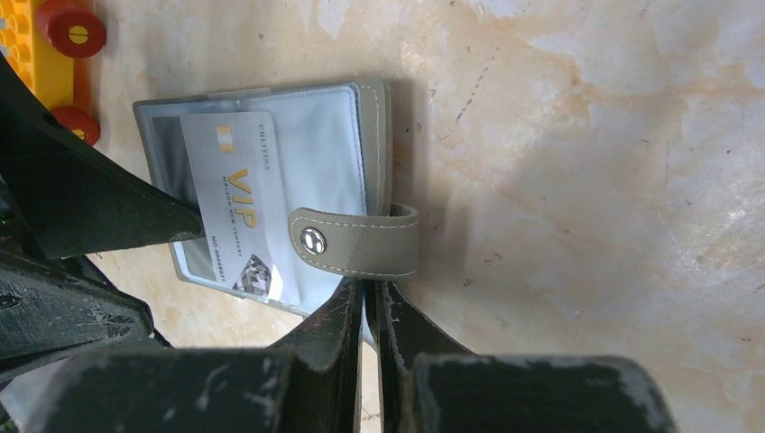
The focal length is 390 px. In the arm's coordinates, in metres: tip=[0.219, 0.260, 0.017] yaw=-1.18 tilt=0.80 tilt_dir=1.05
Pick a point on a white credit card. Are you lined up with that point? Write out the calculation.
White credit card: pixel (229, 139)
Going straight down, the gripper lands at: (381, 267)
Error right in the picture ≈ -0.066 m
Error up in the picture ≈ 0.048 m
Picture right, in the arm's axes = (cos(yaw), sin(yaw)) = (cos(-1.18), sin(-1.18)) = (0.381, -0.925)
Picture up, in the arm's axes = (-sin(yaw), cos(yaw)) = (0.925, 0.381)
Move = error right · picture right + error up · picture up = -0.066 · (0.381, -0.925) + 0.048 · (0.925, 0.381) = (0.019, 0.079) m
Goal = tip + move = (0.219, 0.260) + (0.019, 0.079) = (0.238, 0.339) m
Length of the move = √(0.019² + 0.079²) = 0.081 m
Lined up (within 0.02 m)? 0.081 ≥ 0.02, so no
